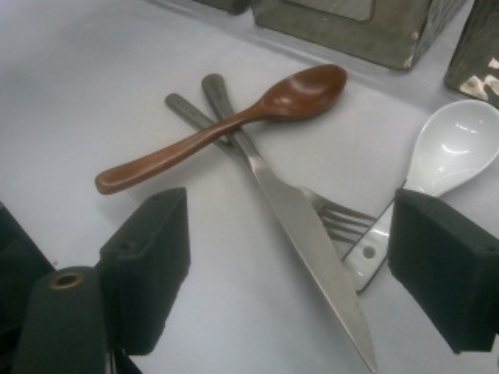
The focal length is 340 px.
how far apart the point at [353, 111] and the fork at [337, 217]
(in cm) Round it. 9 centimetres
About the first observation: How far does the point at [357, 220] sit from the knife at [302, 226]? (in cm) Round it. 4 centimetres
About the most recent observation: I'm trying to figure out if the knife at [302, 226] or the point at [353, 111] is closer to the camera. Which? the knife at [302, 226]
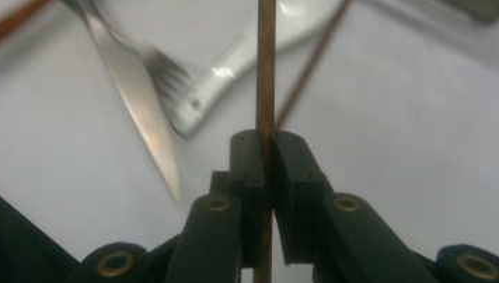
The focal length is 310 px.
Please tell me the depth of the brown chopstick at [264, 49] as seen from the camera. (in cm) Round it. 9 centimetres
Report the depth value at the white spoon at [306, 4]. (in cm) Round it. 18 centimetres
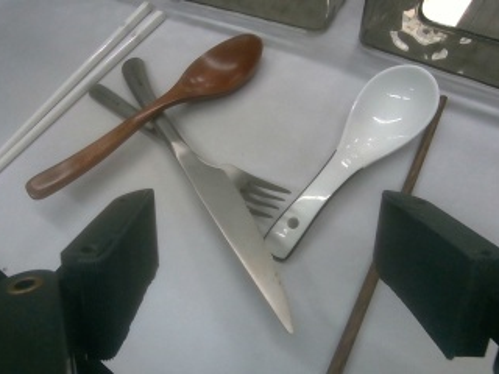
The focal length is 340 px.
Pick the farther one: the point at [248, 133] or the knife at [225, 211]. the point at [248, 133]
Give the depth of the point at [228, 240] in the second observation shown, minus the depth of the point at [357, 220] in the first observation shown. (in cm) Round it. -13 centimetres
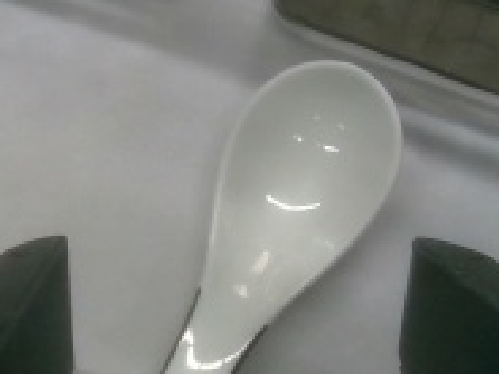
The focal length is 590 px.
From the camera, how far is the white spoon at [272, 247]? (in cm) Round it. 15 centimetres
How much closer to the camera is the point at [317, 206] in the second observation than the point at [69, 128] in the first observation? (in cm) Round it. 20 centimetres
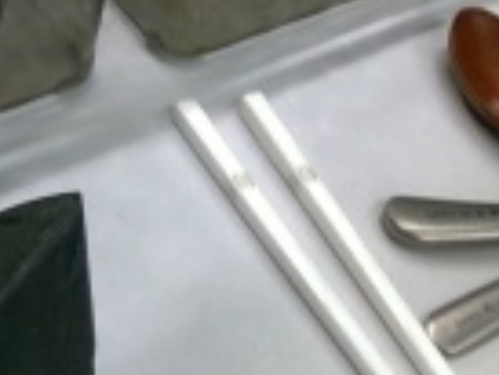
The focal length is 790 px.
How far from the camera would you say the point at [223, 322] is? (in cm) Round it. 20 centimetres
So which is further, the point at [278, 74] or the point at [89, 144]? the point at [278, 74]
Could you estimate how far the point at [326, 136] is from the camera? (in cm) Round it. 24 centimetres
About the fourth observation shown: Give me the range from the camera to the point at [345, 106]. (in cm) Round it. 15 centimetres
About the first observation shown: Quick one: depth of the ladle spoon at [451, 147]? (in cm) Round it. 19 centimetres
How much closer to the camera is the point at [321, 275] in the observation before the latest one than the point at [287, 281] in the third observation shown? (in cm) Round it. 4 centimetres
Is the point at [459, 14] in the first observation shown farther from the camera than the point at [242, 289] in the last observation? yes
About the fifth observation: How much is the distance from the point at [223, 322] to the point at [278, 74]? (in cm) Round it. 9 centimetres
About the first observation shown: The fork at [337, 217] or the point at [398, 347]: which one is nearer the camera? the point at [398, 347]
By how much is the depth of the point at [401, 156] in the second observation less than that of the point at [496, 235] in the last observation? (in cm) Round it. 5 centimetres
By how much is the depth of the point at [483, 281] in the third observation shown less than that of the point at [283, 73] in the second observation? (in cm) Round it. 12 centimetres
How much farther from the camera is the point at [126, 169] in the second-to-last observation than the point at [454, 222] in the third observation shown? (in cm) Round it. 9 centimetres
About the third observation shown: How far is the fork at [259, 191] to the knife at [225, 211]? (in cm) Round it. 3 centimetres
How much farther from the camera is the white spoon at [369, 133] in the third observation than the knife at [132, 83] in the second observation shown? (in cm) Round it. 3 centimetres
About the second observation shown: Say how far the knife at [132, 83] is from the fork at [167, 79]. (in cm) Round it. 2 centimetres
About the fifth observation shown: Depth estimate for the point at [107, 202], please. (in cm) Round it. 21 centimetres
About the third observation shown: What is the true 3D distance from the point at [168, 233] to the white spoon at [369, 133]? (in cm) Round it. 13 centimetres
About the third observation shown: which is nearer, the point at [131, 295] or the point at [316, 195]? the point at [131, 295]
